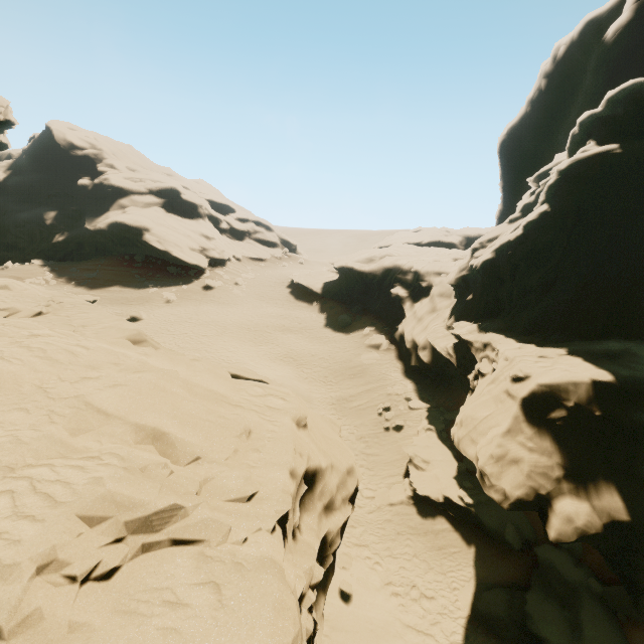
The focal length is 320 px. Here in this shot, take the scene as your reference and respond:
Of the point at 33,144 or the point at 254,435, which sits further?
the point at 33,144

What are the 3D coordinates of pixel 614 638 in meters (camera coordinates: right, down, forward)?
(8.08, 8.75, 8.90)

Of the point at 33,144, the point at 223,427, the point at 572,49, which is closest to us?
the point at 223,427

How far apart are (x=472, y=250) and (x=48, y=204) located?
5608cm

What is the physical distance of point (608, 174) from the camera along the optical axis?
12.4 metres

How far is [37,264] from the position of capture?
131 ft

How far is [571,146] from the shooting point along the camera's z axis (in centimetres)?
1593

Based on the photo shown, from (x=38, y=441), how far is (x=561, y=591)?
1438 centimetres

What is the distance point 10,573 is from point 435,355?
69.4 ft

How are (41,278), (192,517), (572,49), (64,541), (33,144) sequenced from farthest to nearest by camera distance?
(33,144) > (41,278) > (572,49) > (192,517) > (64,541)

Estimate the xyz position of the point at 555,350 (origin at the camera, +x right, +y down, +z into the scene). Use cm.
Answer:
(843, 103, 1161)

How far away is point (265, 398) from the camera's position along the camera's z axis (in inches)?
293

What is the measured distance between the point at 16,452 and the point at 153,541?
2263mm

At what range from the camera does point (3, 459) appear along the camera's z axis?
13.7 feet

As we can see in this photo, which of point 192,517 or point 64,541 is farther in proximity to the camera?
point 192,517

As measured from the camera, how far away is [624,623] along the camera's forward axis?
9180 millimetres

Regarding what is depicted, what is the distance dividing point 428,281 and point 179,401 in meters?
25.0

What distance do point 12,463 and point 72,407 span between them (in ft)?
3.58

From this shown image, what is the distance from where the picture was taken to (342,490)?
25.1 feet

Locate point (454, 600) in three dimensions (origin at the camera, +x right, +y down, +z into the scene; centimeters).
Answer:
(446, 938, 1085)

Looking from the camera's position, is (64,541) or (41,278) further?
(41,278)

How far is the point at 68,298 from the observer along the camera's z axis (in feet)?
54.9

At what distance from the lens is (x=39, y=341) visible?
6.44 m
